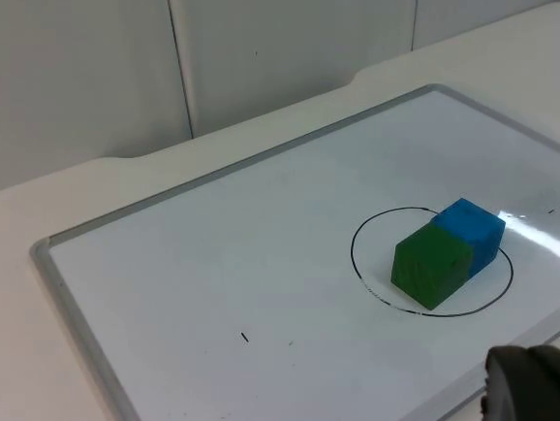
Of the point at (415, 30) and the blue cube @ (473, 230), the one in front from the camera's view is the blue cube @ (473, 230).
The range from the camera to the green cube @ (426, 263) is 19.6 in.
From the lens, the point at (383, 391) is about 18.1 in away.
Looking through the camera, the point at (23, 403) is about 18.5 in away.
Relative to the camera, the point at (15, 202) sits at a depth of 26.9 in.
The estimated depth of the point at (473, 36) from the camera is 38.9 in.
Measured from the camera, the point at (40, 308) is 21.6 in away.
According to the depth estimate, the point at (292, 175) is 27.3 in from the camera.
